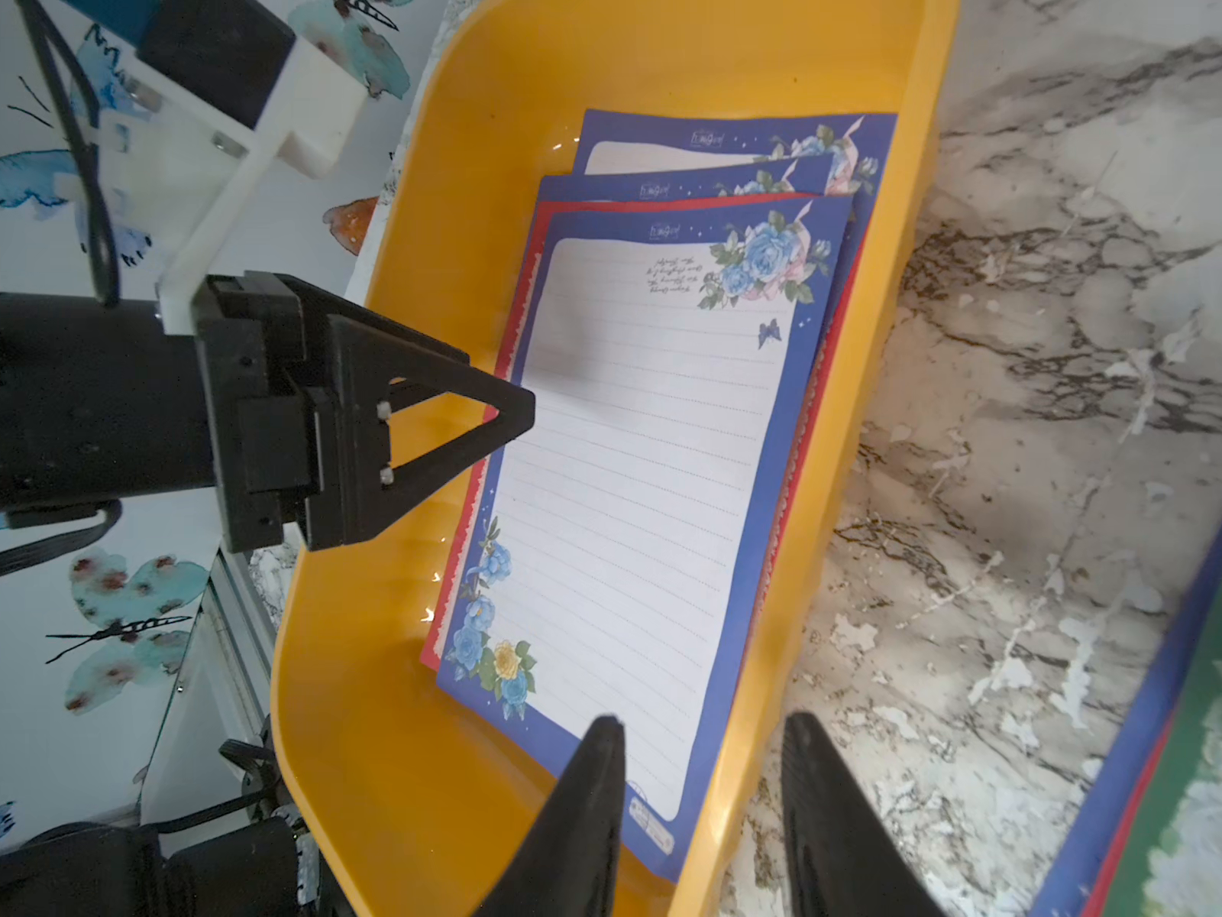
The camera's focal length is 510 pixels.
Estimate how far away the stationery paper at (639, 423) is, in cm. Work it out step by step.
Real span ~ 24.6 cm
Edge pixels: (556, 772), (693, 202)
Span in pixels = sqrt((693 - 556)**2 + (772 - 202)**2) = 586 px
Depth = focal length * real span / span in pixels = 510 * 24.6 / 586 = 21.4 cm
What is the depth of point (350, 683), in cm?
27.0
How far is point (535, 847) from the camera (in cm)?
6.5
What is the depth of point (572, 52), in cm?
23.1
